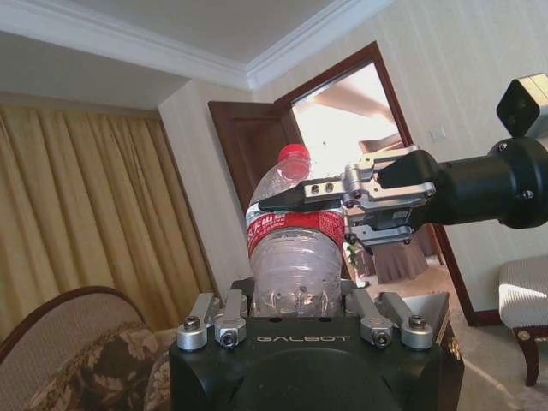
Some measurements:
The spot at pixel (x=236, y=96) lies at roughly 9.1 ft from the camera.
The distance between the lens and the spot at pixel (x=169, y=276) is 9.0 ft.
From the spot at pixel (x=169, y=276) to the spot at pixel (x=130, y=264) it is 1.2 ft.
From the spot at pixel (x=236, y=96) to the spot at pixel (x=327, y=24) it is 2.9 ft.
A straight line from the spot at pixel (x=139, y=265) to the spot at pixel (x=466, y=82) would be 8.5 ft long.
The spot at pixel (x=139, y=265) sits 8.4 ft from the camera.
